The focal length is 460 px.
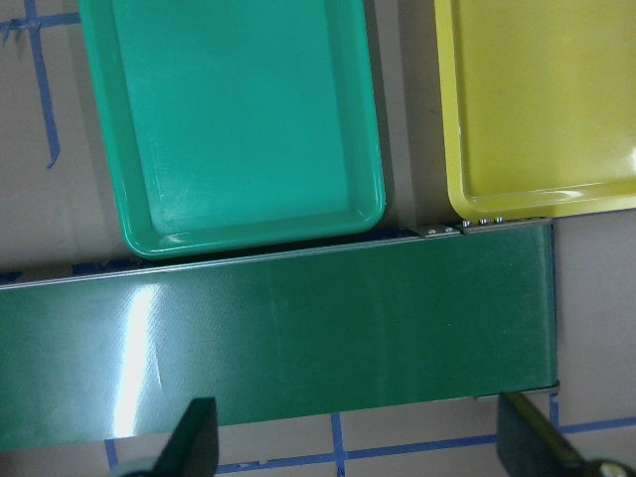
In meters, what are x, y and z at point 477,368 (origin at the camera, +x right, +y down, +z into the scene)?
(0.142, 0.117, 0.417)

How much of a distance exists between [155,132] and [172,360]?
215mm

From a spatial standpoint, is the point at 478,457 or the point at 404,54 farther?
the point at 478,457

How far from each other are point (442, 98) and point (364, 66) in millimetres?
78

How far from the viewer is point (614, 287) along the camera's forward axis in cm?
48.2

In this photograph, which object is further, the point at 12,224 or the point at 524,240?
the point at 12,224

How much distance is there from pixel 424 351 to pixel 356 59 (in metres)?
0.272

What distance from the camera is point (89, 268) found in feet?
1.426

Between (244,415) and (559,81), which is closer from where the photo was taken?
(244,415)

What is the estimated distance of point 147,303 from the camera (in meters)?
0.404

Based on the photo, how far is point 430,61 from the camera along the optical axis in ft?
1.455

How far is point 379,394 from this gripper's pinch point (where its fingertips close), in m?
0.274

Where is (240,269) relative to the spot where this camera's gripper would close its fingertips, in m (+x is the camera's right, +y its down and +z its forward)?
(-0.080, -0.031, 0.239)

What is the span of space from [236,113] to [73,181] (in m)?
0.176

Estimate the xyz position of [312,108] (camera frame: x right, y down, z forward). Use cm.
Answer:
(-0.7, -12.5, 44.5)

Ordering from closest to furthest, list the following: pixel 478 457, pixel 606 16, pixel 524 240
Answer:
pixel 524 240 → pixel 606 16 → pixel 478 457

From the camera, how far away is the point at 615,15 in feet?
1.433

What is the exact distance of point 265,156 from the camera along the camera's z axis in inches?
17.77

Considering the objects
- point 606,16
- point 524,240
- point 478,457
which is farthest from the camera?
point 478,457

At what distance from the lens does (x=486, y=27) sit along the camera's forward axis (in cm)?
43.7

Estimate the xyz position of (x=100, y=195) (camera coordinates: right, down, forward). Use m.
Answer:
(-0.218, -0.043, 0.459)

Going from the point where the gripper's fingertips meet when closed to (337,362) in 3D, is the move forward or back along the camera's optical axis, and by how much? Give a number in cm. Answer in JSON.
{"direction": "forward", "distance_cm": 25.3}

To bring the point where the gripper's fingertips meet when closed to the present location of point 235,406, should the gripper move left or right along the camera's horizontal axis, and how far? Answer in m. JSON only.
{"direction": "left", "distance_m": 0.089}

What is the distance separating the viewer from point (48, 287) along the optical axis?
40.1 centimetres

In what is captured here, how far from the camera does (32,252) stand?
46.7cm

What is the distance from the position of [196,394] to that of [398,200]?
0.266 m

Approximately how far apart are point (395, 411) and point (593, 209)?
0.939ft
